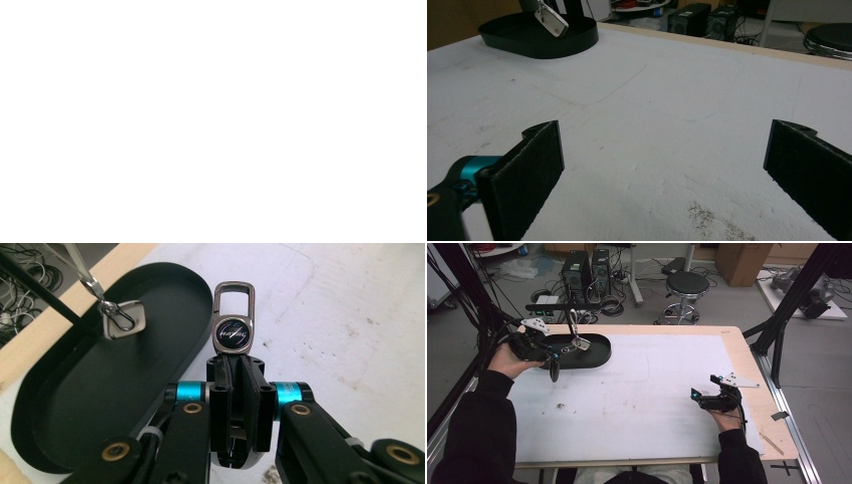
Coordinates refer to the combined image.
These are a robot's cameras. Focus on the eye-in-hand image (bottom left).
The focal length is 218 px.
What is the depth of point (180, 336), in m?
0.299
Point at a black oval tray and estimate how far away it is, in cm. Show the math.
Location: (75, 409)
Edges: (26, 461), (203, 279)
Apparent span = √((203 − 26)² + (461 − 279)²) = 254 px
True span ≈ 29.7 cm
Distance = focal length × true span ÷ apparent span = 218 × 29.7 ÷ 254 = 25.5 cm
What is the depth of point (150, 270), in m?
0.321
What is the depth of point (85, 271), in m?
0.189
